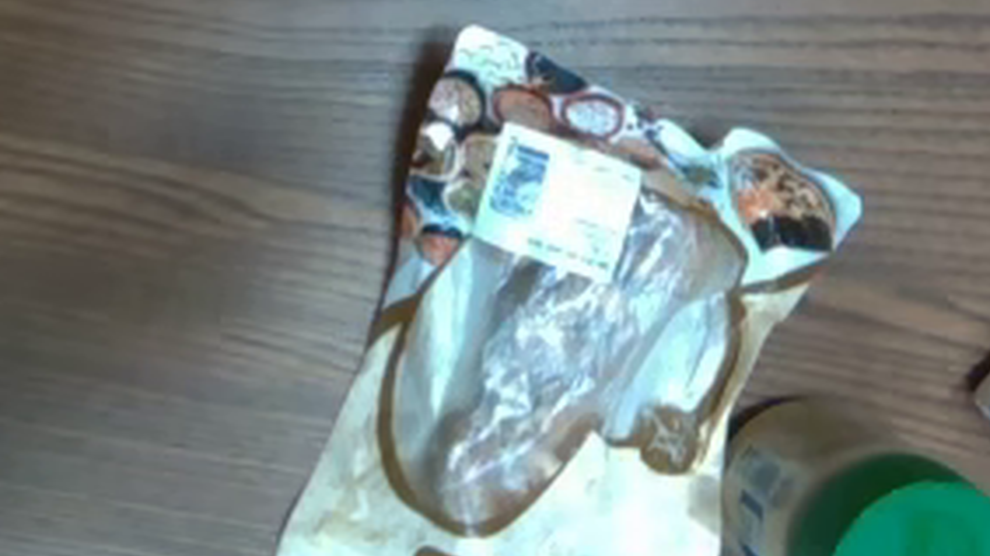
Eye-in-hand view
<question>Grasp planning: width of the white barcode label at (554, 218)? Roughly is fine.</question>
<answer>2 inches.</answer>
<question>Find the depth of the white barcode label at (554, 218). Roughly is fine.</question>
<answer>14 inches.</answer>
